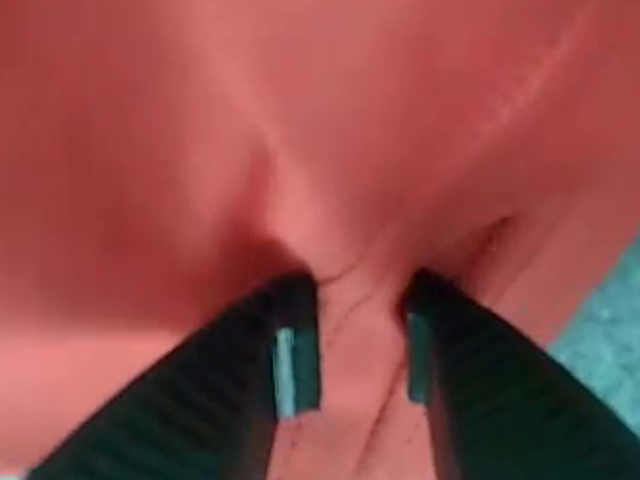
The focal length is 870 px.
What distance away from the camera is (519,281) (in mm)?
119

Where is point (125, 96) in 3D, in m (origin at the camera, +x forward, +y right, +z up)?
(0.107, -0.024, 0.018)

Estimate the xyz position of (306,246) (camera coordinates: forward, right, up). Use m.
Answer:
(0.119, -0.002, -0.001)

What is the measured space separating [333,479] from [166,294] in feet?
0.133

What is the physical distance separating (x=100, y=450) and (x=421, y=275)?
0.155 feet

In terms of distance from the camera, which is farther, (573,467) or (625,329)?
(625,329)

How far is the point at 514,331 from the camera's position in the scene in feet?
0.366

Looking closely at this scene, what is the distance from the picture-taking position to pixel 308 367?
11.8 centimetres

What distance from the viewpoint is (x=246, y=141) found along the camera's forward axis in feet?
0.365

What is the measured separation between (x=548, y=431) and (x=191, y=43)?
2.39 inches

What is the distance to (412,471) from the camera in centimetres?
13.7

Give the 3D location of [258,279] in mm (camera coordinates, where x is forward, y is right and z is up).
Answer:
(122, -8, -5)

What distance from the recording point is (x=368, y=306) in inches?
4.82

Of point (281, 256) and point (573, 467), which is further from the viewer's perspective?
point (281, 256)

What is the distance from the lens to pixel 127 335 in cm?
12.2

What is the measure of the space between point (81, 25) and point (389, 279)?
0.052 m

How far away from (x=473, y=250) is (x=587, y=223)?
0.016 metres

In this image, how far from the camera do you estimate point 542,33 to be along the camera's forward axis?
10.3 cm

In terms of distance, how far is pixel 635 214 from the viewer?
0.377 ft
